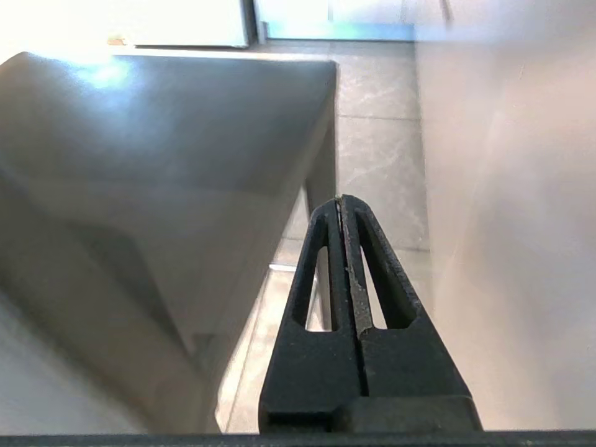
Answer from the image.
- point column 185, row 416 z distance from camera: 19.8cm
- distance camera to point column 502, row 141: 43.0cm
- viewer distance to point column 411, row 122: 143.2cm
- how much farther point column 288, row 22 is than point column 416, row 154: 55.4cm
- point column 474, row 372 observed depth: 46.1cm
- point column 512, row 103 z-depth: 40.8cm
